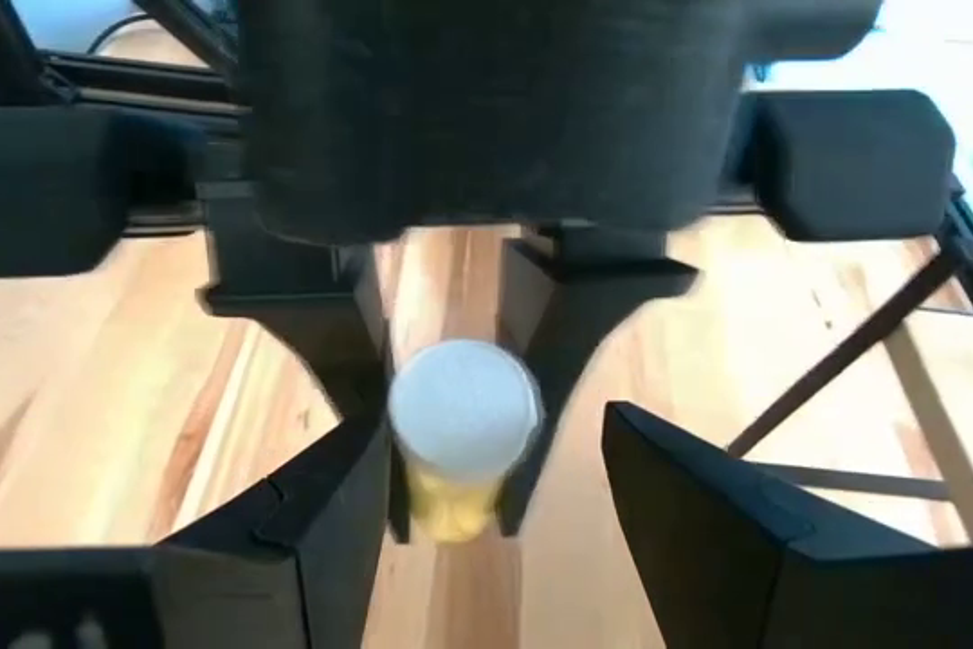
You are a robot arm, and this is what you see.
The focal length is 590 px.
Input: How far should the hand move laterally to line up with the yellow bottle located at (465, 411)? (Unit: centimetres)
Output: Left 0.8 centimeters.
